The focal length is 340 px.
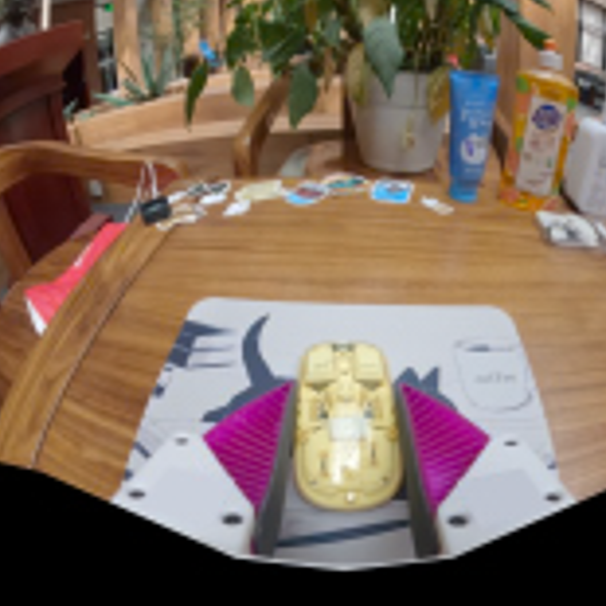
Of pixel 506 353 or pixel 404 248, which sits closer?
pixel 506 353

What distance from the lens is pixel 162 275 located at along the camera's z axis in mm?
317

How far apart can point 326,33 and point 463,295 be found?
60.8cm

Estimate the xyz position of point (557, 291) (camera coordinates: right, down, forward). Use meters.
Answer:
(0.228, -0.004, 0.248)

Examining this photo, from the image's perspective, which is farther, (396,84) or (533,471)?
(396,84)

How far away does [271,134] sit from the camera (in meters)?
1.315

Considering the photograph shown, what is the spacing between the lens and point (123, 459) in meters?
0.183

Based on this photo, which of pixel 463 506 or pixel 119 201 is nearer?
pixel 463 506

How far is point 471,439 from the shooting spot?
10.4 centimetres

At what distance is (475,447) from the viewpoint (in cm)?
10.0

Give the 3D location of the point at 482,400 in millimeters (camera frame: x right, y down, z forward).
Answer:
(112, 66, 191)

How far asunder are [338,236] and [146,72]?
2774 mm

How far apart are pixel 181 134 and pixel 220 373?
161.7 centimetres

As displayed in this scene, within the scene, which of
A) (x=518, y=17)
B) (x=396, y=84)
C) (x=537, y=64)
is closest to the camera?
(x=518, y=17)

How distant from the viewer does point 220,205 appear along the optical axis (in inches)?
16.25

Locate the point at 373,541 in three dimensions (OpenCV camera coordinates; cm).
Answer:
(3.1, 12.5, 14.0)

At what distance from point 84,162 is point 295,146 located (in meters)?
0.904

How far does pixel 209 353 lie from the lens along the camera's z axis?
0.243 meters

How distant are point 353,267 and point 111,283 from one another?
0.803 feet

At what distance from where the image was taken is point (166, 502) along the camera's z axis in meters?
0.075

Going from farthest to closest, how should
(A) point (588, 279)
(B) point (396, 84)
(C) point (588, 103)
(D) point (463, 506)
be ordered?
1. (C) point (588, 103)
2. (B) point (396, 84)
3. (A) point (588, 279)
4. (D) point (463, 506)

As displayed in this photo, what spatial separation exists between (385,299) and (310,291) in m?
0.061

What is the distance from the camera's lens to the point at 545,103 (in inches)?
10.08
